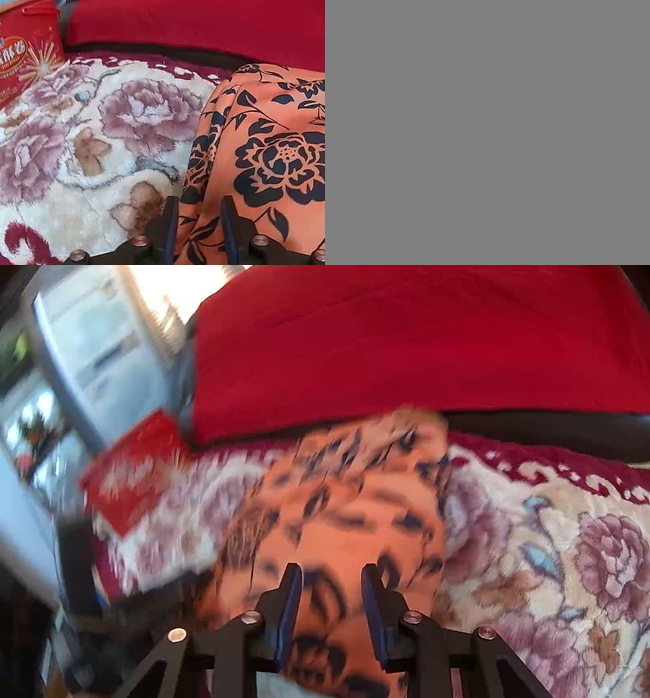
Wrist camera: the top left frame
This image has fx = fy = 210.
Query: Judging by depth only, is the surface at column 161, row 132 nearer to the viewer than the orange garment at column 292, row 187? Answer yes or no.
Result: no
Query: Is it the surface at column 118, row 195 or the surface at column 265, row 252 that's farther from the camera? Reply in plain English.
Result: That's the surface at column 118, row 195.
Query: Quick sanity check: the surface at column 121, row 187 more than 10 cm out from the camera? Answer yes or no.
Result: yes
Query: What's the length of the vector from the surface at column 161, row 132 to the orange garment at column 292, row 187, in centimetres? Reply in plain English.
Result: Around 16.8 cm, point to point.
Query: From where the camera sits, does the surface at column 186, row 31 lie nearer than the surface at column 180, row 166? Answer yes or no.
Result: no
